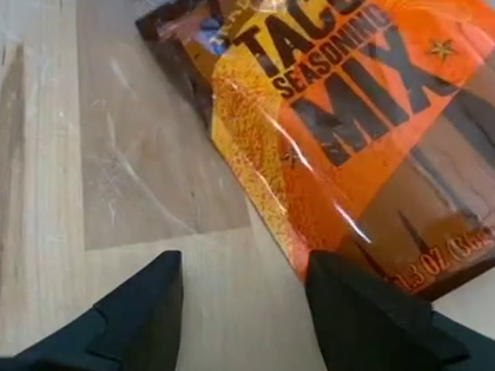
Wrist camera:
alignment offset from the tool axis to the packet seen at 419,144:
right 4.0 cm, up 3.3 cm
